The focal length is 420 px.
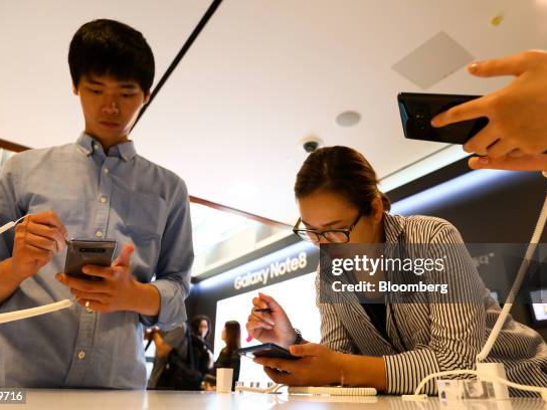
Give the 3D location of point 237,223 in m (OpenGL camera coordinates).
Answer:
(-0.64, -0.33, -7.44)

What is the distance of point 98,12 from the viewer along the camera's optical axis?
2.68m

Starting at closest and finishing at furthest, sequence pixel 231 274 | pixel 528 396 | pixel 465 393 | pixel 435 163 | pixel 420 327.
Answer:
pixel 465 393, pixel 528 396, pixel 420 327, pixel 435 163, pixel 231 274

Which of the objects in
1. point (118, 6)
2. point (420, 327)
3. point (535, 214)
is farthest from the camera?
point (535, 214)

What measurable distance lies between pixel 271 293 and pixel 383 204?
5133 millimetres

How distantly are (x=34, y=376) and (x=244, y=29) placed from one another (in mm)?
2435

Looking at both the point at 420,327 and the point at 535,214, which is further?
the point at 535,214

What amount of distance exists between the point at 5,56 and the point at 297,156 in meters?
2.56

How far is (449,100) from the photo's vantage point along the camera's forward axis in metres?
0.83

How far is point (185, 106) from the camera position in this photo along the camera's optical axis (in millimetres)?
3506

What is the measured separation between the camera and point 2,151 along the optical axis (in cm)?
521

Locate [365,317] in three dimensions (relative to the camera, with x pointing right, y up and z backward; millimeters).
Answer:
(299, -365, -1365)

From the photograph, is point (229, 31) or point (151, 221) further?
point (229, 31)

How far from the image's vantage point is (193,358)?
4.59 meters

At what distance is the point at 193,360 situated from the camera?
4.57 m

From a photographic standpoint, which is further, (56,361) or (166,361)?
(166,361)

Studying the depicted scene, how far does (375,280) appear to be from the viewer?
148 cm

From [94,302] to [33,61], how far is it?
2745 millimetres

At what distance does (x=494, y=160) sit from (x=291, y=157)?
340cm

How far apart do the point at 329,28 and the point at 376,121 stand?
117 centimetres

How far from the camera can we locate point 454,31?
2.75 m

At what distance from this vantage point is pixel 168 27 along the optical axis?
2.80 meters

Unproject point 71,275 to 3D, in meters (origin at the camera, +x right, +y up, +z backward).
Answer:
(-0.46, -0.16, -0.95)
